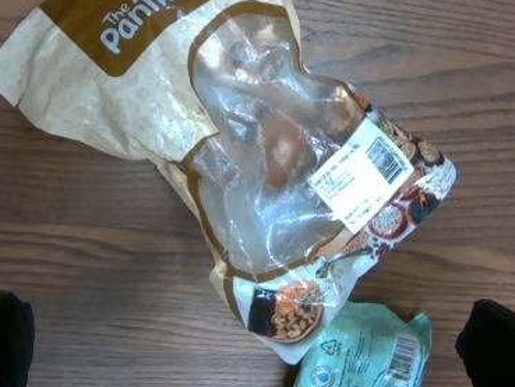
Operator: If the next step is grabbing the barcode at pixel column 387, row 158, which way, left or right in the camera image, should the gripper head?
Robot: right
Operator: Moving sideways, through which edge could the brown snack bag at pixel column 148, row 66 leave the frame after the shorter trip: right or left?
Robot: left
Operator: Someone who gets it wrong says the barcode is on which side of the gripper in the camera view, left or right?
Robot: left
